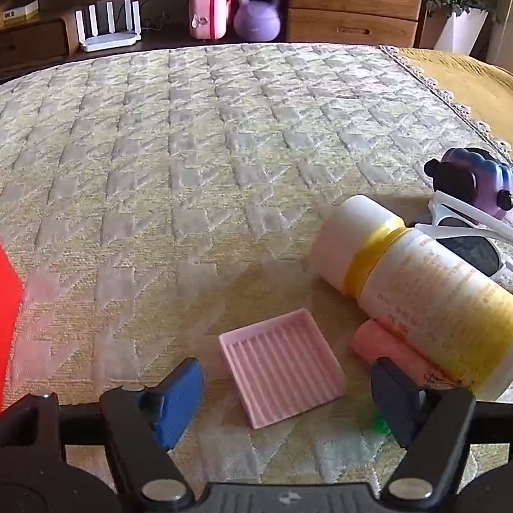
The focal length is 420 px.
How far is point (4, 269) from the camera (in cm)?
17.4
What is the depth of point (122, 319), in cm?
18.8
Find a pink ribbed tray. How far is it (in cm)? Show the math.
Position in the image: (284, 369)
Edge pixels: (236, 383), (329, 346)
Apparent span = √((329 - 236)² + (383 - 346)²) = 100 px
Real span ≈ 4.3 cm
Depth = focal length × real span / apparent span = 420 × 4.3 / 100 = 18.1 cm
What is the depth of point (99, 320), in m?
0.186
